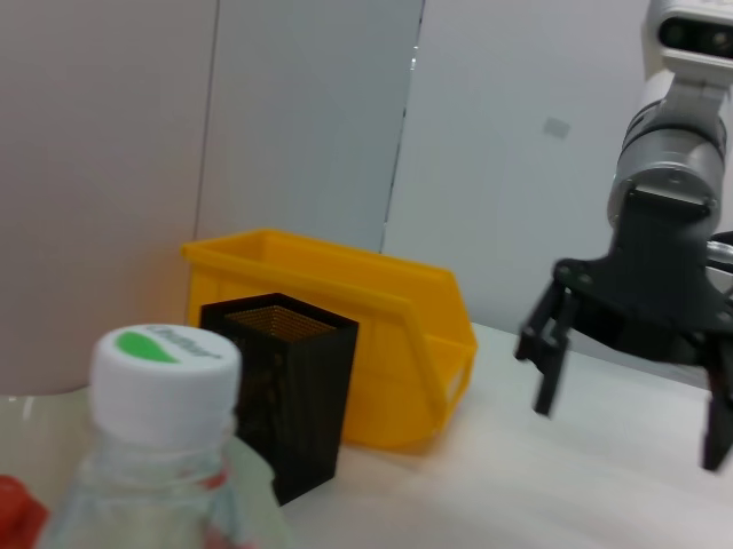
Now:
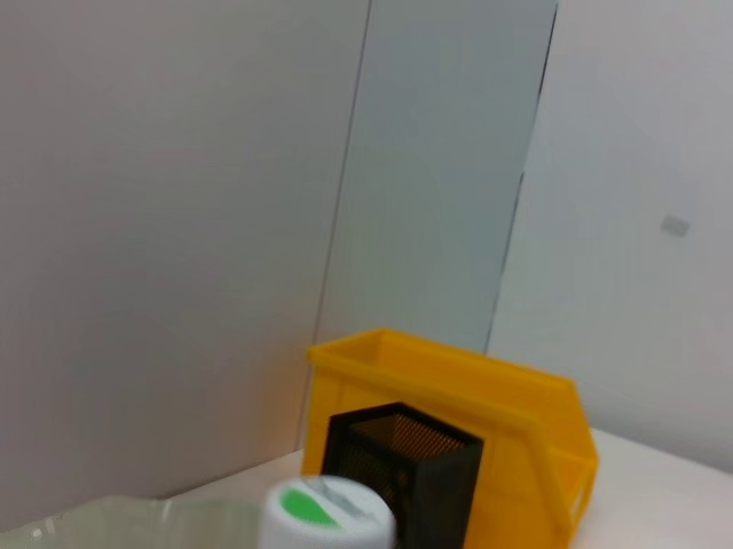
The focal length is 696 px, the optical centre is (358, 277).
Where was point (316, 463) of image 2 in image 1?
hidden
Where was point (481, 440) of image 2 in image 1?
[355, 324]
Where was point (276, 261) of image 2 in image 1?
[144, 154]
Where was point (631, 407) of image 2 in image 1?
[514, 305]
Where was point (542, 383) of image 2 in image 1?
[423, 275]
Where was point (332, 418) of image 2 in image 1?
[204, 307]
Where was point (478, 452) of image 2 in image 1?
[352, 335]
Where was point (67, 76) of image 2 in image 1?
out of view
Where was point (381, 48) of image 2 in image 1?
out of view
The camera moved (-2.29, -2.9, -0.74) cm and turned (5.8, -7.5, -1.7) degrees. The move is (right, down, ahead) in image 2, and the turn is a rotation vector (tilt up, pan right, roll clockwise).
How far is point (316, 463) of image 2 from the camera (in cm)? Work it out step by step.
Same point in image 1: hidden, so can't triangulate
Depth by eye ≈ 55.5 cm
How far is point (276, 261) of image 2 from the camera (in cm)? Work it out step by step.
Same point in image 1: (144, 154)
Lens distortion: small
Without the rotation = (144, 154) rotated by (-5.8, 7.5, 1.7) degrees = (245, 224)
Disparity in y = 224 - 261 = -37 px
Pixels from centre = 224 - 277 = -53 px
Depth = (focal length * move down - pixels from centre * move ahead) / disparity = (696 * (-2.9) - (-53) * (-0.74)) / (-37) = (-2018.4 - 39.22) / (-37) = -2057.62 / (-37) = 55.6 cm
